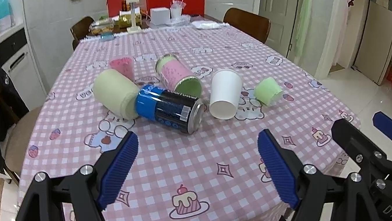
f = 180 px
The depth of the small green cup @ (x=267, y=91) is 0.370 meters.
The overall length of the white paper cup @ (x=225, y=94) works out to 0.107 meters.
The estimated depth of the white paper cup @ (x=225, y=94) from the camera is 0.338 meters.
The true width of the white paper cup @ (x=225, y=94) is 0.060 meters.
